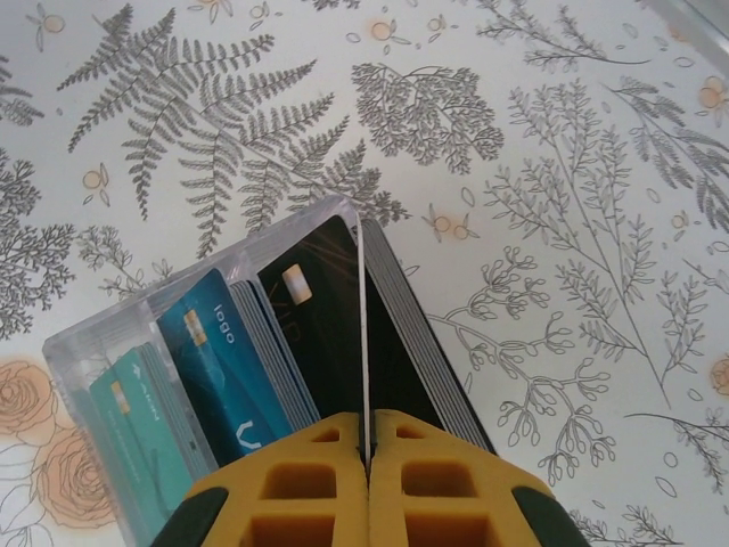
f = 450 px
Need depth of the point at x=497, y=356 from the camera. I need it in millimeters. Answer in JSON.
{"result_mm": 192}
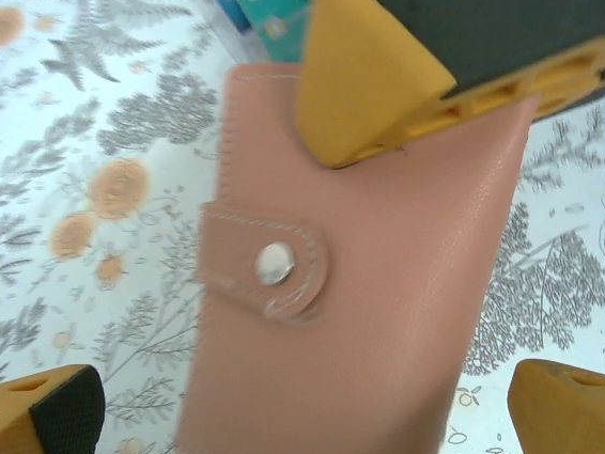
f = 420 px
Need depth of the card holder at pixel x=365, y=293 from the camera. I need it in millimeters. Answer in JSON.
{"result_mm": 92}
